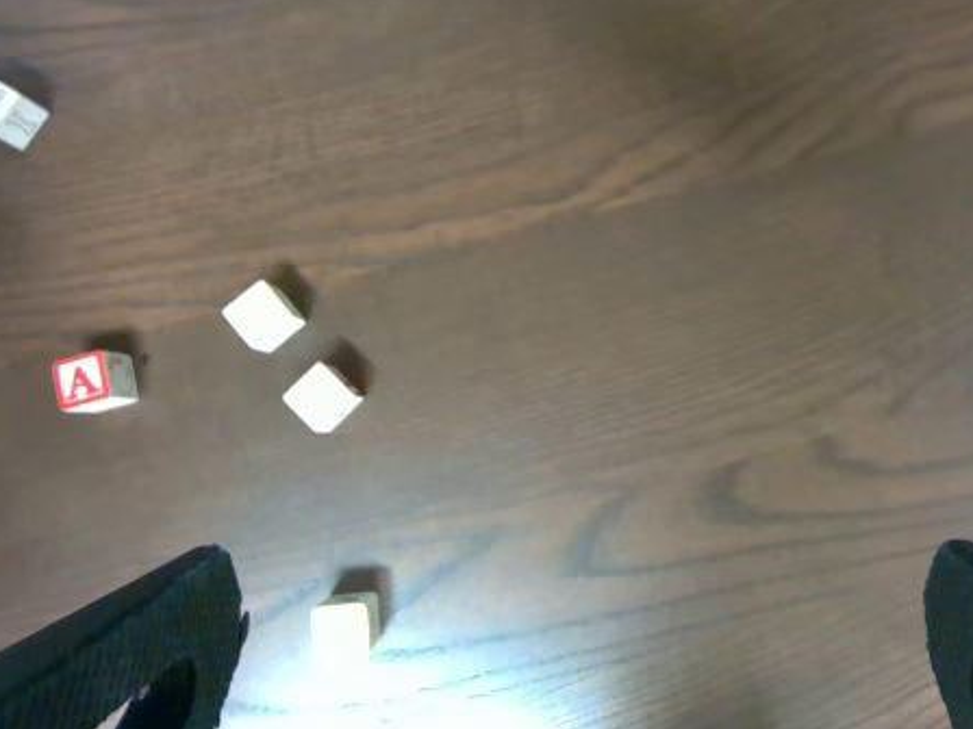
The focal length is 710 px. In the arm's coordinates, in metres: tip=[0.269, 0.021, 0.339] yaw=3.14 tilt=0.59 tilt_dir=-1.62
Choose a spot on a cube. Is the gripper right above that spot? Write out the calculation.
Cube: pixel (92, 376)
Going straight down, the gripper lands at: (558, 486)
Gap right in the image ≈ -0.274 m
Gap up in the image ≈ 0.064 m
Image right, in the arm's axes = (cos(yaw), sin(yaw)) = (cos(3.14), sin(3.14)) = (-1.000, 0.002)
Image up, in the arm's axes = (-sin(yaw), cos(yaw)) = (-0.002, -1.000)
Move = gap right × image right + gap up × image up = -0.274 × (-1.000, 0.002) + 0.064 × (-0.002, -1.000) = (0.274, -0.065) m
Target = tip + move = (0.269, 0.021) + (0.274, -0.065) = (0.543, -0.044) m
Distance to move = √(0.274² + (-0.065)²) = 0.282 m
Lined up (within 0.02 m)? 0.282 ≥ 0.02, so no
